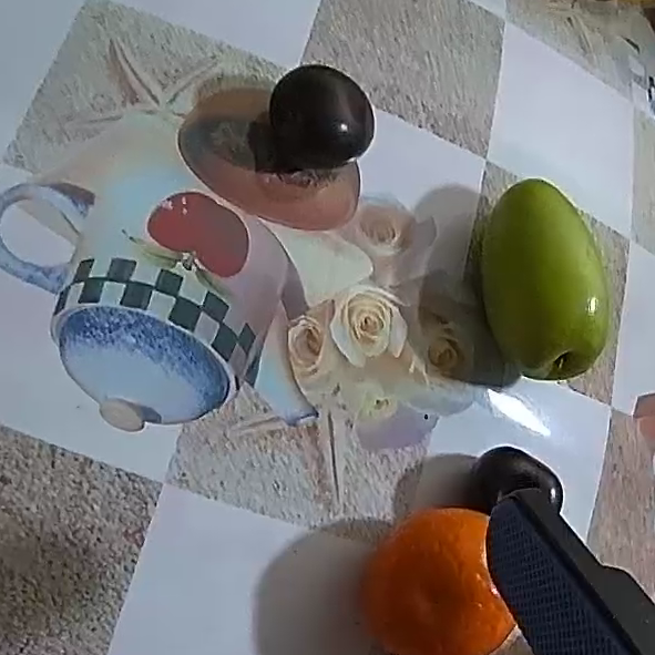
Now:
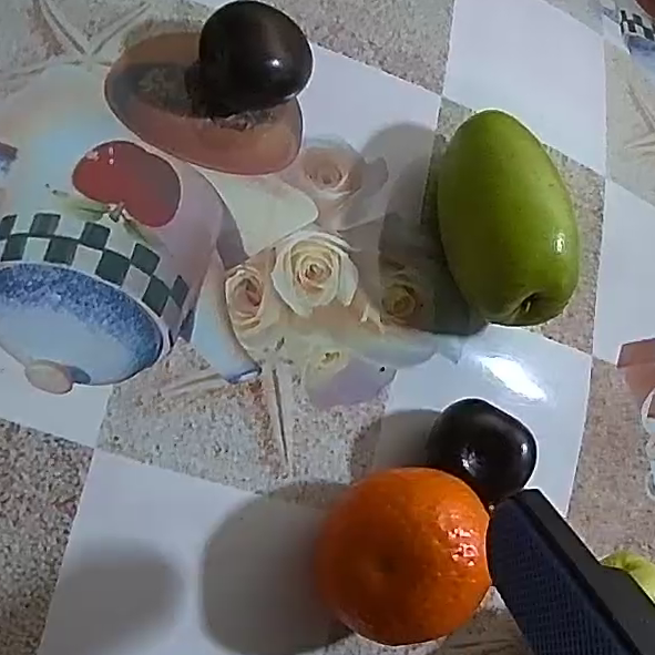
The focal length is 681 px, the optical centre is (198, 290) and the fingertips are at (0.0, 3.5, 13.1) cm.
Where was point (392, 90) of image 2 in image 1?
[443, 153]
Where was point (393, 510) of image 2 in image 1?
[440, 547]
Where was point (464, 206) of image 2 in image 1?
[508, 269]
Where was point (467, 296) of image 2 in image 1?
[504, 351]
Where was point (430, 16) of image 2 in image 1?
[478, 81]
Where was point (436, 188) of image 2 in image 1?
[479, 249]
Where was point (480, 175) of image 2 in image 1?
[524, 241]
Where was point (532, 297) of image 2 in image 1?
[566, 355]
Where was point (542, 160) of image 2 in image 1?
[580, 228]
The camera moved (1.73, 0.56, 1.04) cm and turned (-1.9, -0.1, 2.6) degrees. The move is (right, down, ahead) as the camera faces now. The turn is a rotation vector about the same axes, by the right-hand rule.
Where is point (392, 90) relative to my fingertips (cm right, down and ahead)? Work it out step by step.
Same point in image 1: (443, 153)
Lens distortion: too large to triangulate
Depth ≈ 18.7 cm
Right of the camera ≈ 5.7 cm
Down from the camera ≈ -5.8 cm
Offset = (right, down, depth) - fingertips = (5.7, -5.8, 18.7) - (0.0, 3.5, 13.1) = (5.7, -9.3, 5.6) cm
Between the fingers? no
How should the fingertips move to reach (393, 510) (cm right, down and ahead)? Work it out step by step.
Same point in image 1: (440, 547)
Lens distortion: too large to triangulate
Depth ≈ 13.0 cm
Right of the camera ≈ 4.0 cm
Down from the camera ≈ 4.5 cm
Offset = (right, down, depth) - fingertips = (4.0, 4.5, 13.0) - (0.0, 3.5, 13.1) = (4.0, 1.0, -0.1) cm
Between the fingers? maybe
